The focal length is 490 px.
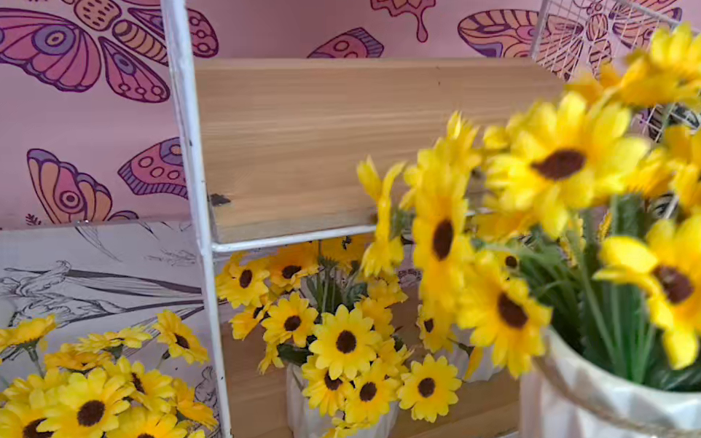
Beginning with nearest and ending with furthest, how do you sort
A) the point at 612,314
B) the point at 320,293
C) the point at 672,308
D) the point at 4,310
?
the point at 672,308, the point at 612,314, the point at 320,293, the point at 4,310

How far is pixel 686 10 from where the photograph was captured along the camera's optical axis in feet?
2.156

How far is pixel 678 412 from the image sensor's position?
124 millimetres

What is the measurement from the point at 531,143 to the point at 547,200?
0.055ft

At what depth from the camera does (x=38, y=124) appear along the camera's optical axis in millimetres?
599

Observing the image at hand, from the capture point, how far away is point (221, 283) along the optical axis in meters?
0.330

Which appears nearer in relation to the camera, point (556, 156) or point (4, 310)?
point (556, 156)

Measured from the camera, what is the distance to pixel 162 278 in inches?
22.17

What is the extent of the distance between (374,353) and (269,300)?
8.3 cm

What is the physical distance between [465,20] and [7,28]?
0.474m

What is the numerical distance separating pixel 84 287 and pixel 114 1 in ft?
0.874

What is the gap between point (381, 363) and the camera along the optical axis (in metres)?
0.295

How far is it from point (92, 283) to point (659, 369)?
1.786ft

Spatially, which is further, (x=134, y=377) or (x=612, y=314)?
(x=134, y=377)

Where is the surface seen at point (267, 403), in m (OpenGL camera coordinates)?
(-0.068, -0.148, -0.425)

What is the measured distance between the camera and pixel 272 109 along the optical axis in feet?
1.028

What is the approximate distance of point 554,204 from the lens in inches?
4.70

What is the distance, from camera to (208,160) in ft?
0.860

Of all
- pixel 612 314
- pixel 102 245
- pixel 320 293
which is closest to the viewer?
pixel 612 314

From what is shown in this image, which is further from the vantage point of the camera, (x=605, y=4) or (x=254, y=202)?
(x=605, y=4)

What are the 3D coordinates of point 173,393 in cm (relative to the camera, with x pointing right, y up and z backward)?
(-9.2, -8.9, -27.8)

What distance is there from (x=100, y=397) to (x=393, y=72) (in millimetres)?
268

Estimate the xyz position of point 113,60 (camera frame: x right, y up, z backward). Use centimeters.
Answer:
(-23.4, 14.9, -58.0)
